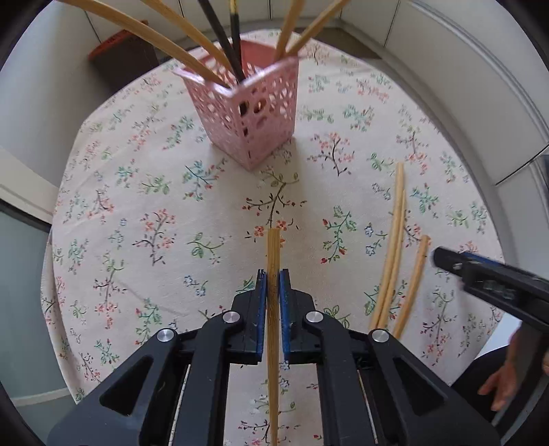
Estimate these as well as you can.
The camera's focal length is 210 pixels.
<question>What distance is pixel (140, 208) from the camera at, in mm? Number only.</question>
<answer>195</answer>
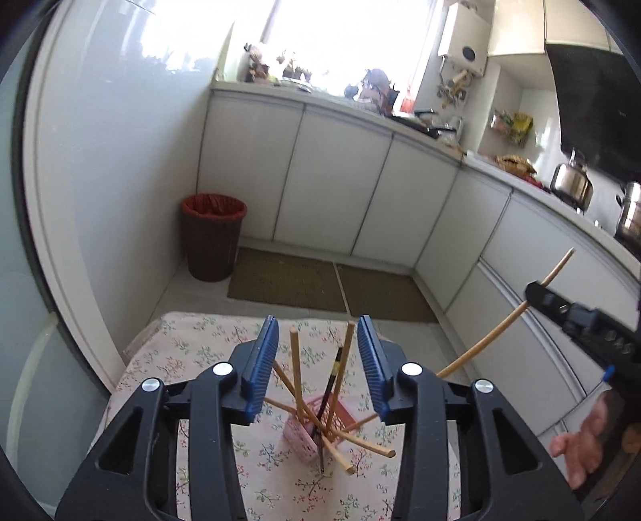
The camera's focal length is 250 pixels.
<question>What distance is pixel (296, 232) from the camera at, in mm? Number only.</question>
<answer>1179</answer>
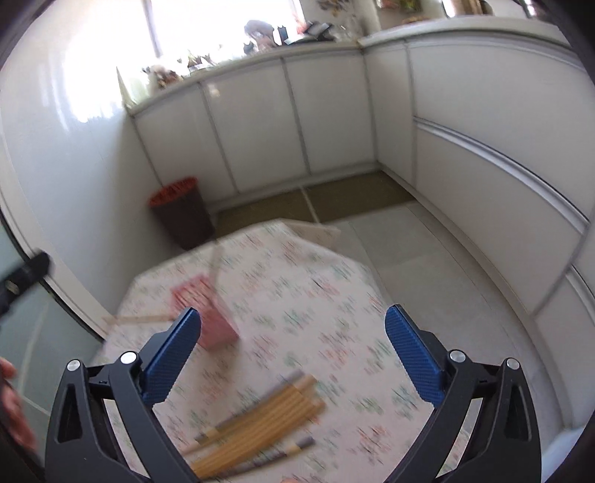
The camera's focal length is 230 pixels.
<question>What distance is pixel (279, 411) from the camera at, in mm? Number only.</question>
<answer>250</answer>
